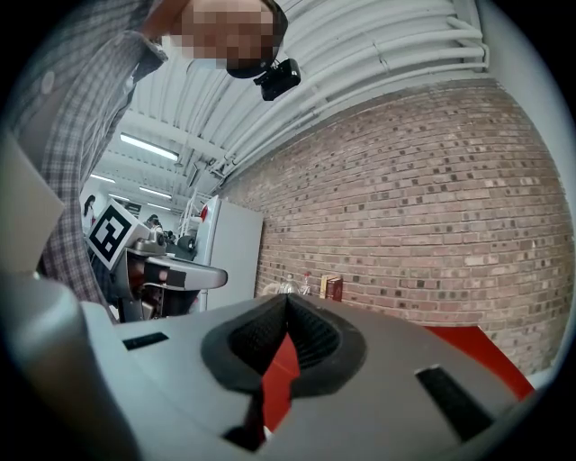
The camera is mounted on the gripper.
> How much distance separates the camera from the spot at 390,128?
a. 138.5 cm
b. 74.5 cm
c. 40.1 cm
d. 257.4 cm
b. 74.5 cm
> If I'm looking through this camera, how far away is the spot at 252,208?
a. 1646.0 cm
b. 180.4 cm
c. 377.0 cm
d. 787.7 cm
b. 180.4 cm
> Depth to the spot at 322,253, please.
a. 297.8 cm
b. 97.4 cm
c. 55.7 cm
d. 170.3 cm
b. 97.4 cm
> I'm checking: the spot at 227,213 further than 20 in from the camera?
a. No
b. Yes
b. Yes
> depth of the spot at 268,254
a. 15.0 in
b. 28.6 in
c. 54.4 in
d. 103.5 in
c. 54.4 in
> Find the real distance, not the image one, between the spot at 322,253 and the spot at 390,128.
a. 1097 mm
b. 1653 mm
a. 1097 mm
